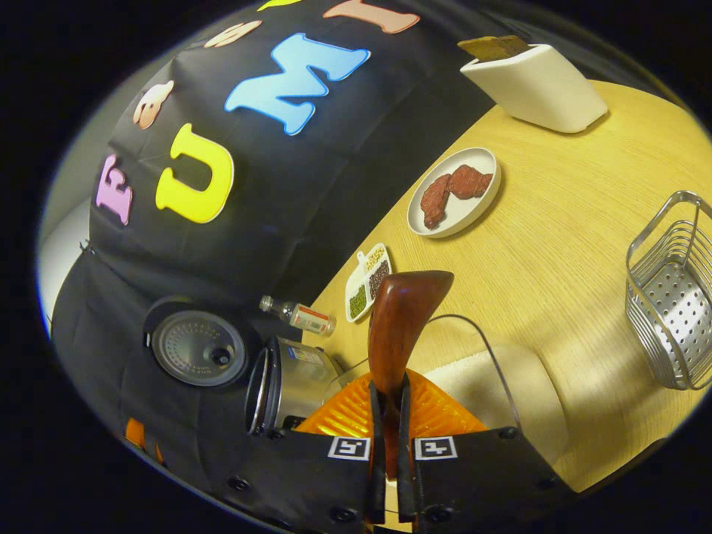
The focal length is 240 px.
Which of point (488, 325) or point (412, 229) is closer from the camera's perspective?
point (488, 325)

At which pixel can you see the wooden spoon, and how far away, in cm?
(400, 326), 9.2 cm

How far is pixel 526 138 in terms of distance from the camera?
266 millimetres

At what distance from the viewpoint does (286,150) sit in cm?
56.6

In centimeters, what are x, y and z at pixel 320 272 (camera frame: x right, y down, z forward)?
(-12.3, 2.1, 80.3)

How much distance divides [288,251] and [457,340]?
2.033 feet

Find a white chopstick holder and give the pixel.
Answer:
[538, 89]

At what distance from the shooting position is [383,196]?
2.165 feet

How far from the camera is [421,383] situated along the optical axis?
11.1 cm

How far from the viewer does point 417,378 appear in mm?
116

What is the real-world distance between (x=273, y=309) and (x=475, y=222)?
47.2 cm

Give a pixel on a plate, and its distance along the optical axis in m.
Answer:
(478, 211), 0.295 m

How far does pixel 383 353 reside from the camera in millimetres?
98

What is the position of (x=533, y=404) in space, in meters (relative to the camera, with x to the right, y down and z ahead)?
(0.139, 0.130, 0.121)

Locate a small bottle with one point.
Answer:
(299, 316)

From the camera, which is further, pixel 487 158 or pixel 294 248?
pixel 294 248

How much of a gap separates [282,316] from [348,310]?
0.164 meters

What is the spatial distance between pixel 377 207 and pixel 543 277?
0.550m

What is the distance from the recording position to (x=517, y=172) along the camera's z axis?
26.7cm

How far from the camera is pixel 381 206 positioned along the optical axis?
0.678 m

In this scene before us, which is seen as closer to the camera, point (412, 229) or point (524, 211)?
point (524, 211)

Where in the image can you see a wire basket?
(686, 289)
